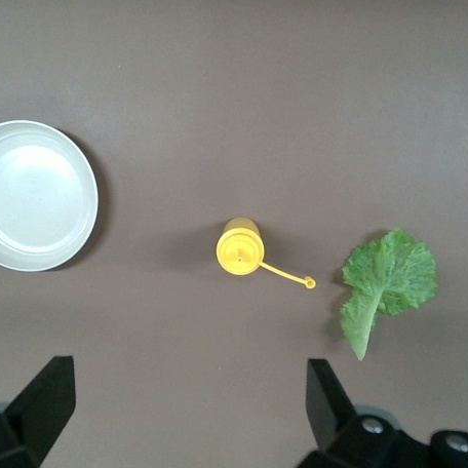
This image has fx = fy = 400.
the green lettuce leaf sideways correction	9 in right
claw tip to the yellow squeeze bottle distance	9 in
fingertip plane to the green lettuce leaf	13 in
